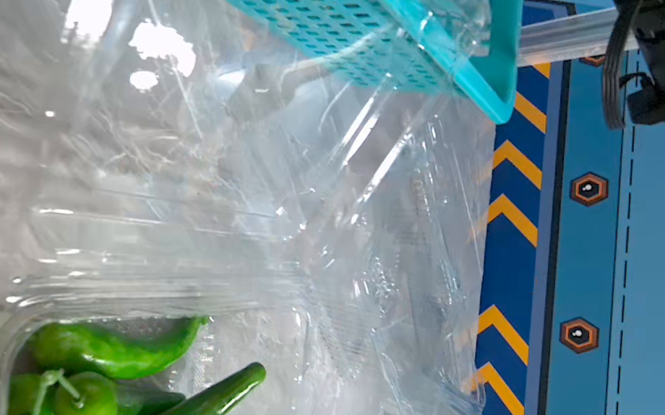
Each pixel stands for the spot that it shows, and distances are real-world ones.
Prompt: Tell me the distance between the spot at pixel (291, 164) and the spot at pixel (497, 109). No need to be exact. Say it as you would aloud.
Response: Thirteen centimetres.

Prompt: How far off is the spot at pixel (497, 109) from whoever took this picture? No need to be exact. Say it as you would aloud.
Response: Thirty-four centimetres.

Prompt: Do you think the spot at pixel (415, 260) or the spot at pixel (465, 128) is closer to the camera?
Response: The spot at pixel (415, 260).

